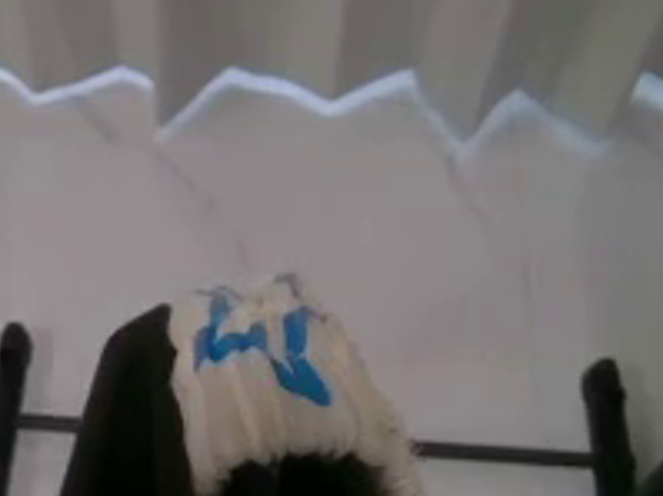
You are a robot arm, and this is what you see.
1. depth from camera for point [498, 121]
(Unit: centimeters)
161.3 centimeters.
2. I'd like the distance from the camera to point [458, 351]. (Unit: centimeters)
139.2 centimeters.
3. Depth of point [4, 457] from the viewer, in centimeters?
120.8 centimeters.
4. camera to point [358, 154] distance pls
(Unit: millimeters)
1555 millimeters.
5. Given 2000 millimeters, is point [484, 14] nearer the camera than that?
Yes.
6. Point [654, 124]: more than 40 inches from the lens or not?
Yes.
